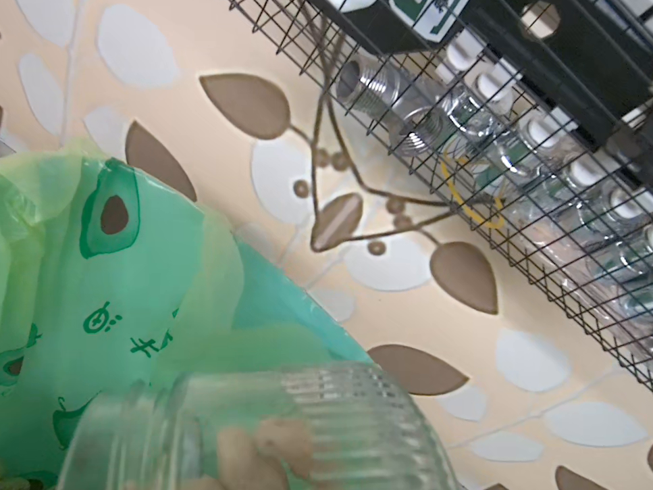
Query: Depth reading at the surface at x=61, y=234 in centimetres? Just the number.
Result: 20.3
Query: Depth reading at the surface at x=647, y=249 in centimetres? Just the number.
Result: 22.9
Query: Depth reading at the surface at x=389, y=189 in centimetres? Just the number.
Result: 41.6
Query: Depth reading at the surface at x=515, y=191 in centimetres? Just the number.
Result: 23.5
